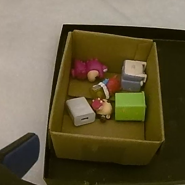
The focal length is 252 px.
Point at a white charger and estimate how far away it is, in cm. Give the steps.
Position in the image: (80, 111)
Endpoints: (69, 114), (91, 107)
Size in pixels = √((91 − 69)² + (114 − 107)²) = 23 px
True size ≈ 3.7 cm
Depth = focal length × true size ÷ size in pixels = 252 × 3.7 ÷ 23 = 40.5 cm
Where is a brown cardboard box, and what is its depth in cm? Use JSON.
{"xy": [106, 147], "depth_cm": 31.8}
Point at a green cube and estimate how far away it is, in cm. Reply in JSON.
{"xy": [129, 110], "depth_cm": 39.2}
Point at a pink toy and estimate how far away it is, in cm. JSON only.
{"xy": [90, 66], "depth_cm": 44.6}
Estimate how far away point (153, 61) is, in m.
0.420
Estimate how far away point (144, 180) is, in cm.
36.1
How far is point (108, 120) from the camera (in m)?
0.410
